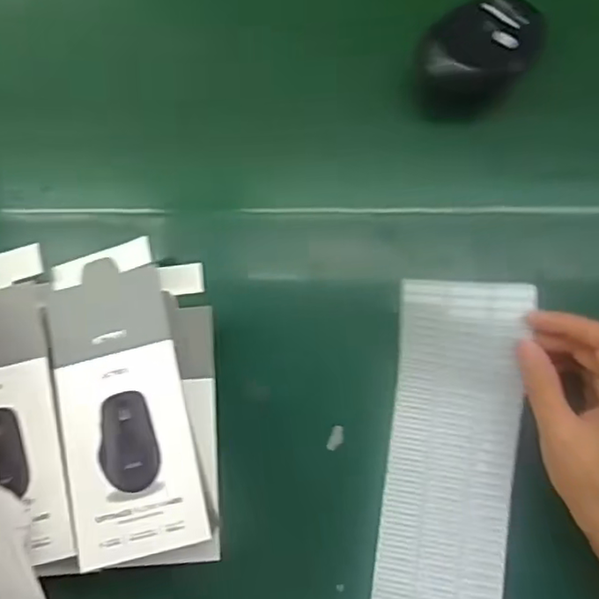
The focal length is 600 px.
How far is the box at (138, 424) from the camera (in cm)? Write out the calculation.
Endpoints: (88, 254), (146, 557)
Real size ≈ 17.8 cm
Apparent size = sqrt((146 - 88)^2 + (557 - 254)^2) = 309 px
Distance = focal length * real size / apparent size = 600 * 17.8 / 309 = 34.6 cm
